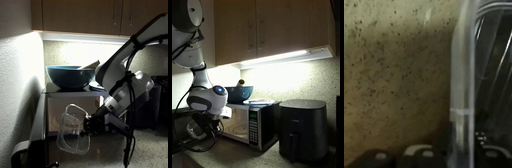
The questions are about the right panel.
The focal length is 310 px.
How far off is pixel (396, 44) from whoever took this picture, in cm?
29.5 cm

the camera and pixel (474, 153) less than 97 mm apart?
No

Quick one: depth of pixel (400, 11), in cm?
28.0 cm

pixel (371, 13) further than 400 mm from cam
No

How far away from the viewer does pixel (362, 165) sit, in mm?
114 mm

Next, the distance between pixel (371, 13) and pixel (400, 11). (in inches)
1.2 in

